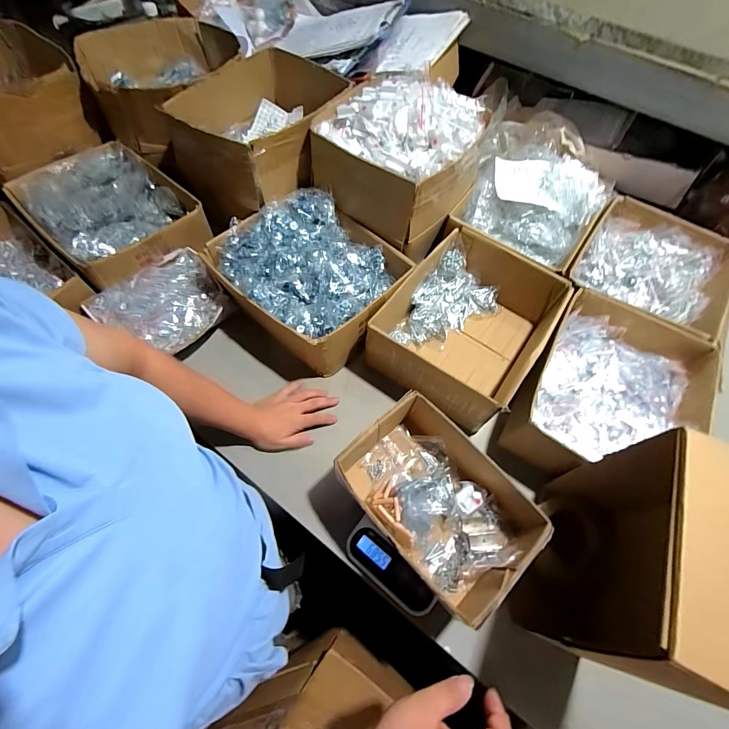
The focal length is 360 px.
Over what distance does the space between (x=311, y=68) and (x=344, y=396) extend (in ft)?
2.509

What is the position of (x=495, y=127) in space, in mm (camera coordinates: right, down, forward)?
(326, -590, 892)

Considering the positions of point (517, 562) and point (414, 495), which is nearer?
point (517, 562)

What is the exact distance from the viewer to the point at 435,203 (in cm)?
68.8

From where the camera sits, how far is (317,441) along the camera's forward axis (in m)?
0.628

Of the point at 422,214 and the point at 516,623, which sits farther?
the point at 422,214

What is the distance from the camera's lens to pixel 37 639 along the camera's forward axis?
0.572 feet

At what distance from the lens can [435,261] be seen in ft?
2.352

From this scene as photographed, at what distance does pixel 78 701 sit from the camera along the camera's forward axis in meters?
0.175

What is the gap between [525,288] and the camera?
736 millimetres

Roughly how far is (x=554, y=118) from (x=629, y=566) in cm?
91.6

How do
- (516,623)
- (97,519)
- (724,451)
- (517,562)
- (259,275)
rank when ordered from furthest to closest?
1. (259,275)
2. (516,623)
3. (517,562)
4. (724,451)
5. (97,519)

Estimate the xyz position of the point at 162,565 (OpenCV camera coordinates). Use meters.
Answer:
(-0.141, 0.140, 0.250)

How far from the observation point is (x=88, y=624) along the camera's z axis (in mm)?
196

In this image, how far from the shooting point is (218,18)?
40.35 inches

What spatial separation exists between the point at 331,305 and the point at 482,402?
0.303 metres

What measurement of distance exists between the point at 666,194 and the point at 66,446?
1130 millimetres

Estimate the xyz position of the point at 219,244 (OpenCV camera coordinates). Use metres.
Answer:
(-0.274, -0.227, 0.678)

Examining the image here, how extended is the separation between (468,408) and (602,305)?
0.333 meters

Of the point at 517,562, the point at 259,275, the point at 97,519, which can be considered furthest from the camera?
the point at 259,275

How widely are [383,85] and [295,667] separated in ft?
3.329

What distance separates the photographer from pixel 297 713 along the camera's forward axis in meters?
0.407

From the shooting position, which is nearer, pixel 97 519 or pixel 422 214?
pixel 97 519
